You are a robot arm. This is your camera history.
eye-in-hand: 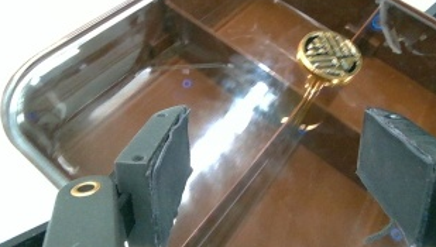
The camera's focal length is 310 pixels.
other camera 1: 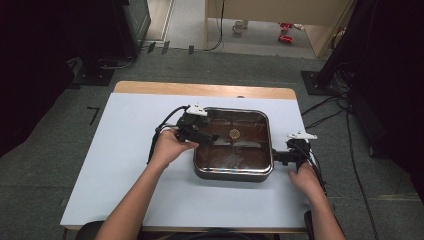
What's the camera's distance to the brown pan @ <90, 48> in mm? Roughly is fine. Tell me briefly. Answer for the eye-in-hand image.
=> About 195 mm.
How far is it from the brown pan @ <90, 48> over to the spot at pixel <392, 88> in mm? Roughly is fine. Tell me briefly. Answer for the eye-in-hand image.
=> The distance is about 234 mm.
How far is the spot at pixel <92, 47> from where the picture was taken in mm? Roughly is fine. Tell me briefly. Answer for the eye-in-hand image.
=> I'd estimate 195 mm.
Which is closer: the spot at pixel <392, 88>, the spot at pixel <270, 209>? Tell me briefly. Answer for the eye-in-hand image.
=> The spot at pixel <270, 209> is closer.
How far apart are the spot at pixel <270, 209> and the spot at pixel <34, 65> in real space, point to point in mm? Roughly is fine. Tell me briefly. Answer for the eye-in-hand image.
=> Straight line: 161 mm.
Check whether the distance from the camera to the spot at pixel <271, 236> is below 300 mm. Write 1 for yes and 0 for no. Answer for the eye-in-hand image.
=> 1
